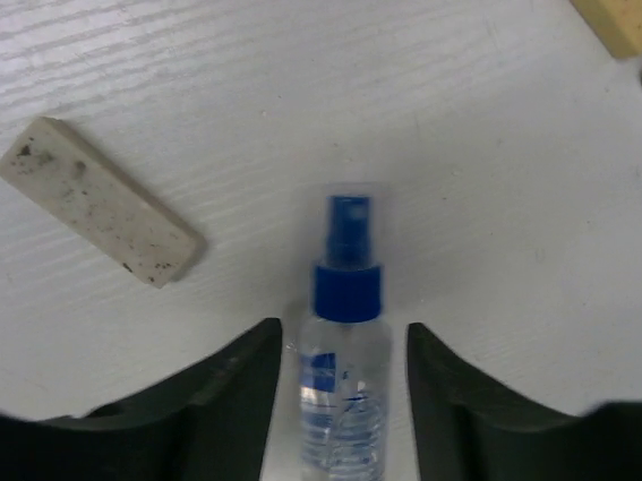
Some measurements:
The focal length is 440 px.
1. If the hand keeps moving straight where it points, how far until the fingertips are level with the white labelled eraser at pixel (51, 164) in cm? Use a full sentence.
Counting only the direction the gripper points, the white labelled eraser at pixel (51, 164) is ahead of the jaw tips by 1.9 cm.
2. Based on this wrist cam shot, is the white labelled eraser at pixel (51, 164) left of where the TCP is now? (yes/no)
Yes
